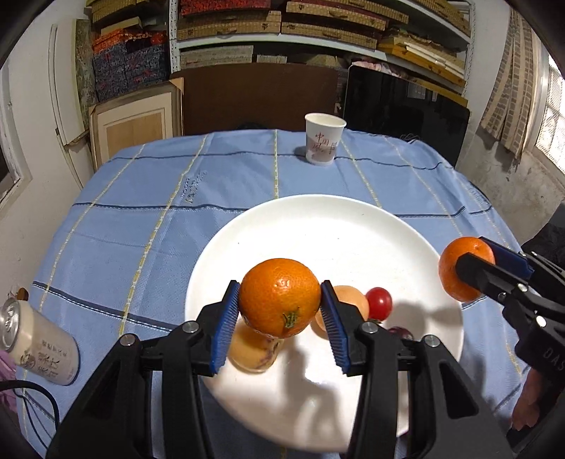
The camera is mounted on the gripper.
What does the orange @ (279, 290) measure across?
4.1 cm
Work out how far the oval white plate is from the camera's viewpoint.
12.5 cm
